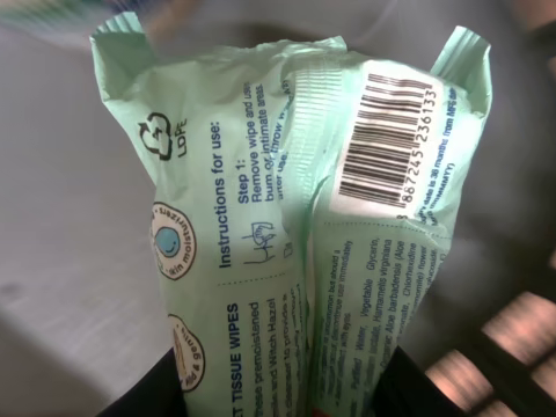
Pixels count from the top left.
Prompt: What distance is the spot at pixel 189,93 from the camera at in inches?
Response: 2.4

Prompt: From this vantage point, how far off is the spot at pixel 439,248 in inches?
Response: 2.5

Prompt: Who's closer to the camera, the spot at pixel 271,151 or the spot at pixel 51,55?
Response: spot at pixel 271,151

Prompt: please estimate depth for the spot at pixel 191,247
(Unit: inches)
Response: 2.4

